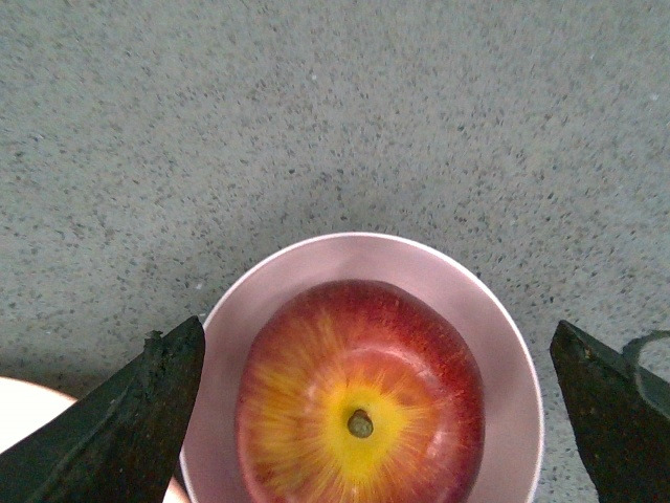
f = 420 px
<question>How far should the end effector advance along its axis to be level with the bowl at (x=348, y=256), in metres? Tell me briefly.</question>
<answer>Estimated 0.059 metres.</answer>
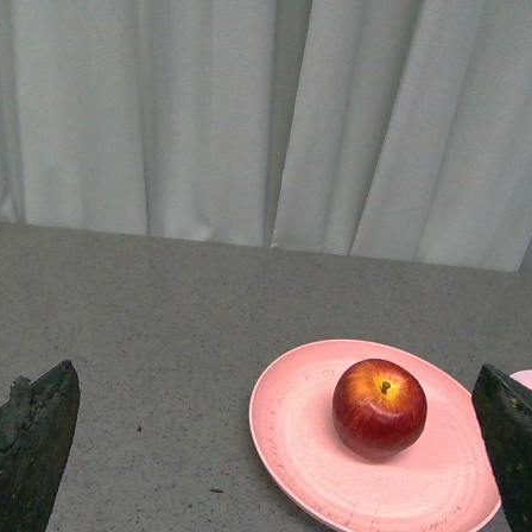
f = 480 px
<question>How far should the end effector advance along its axis to be level with the plate at (x=431, y=495), in metres? Tell me briefly.</question>
<answer>Estimated 0.177 metres.</answer>
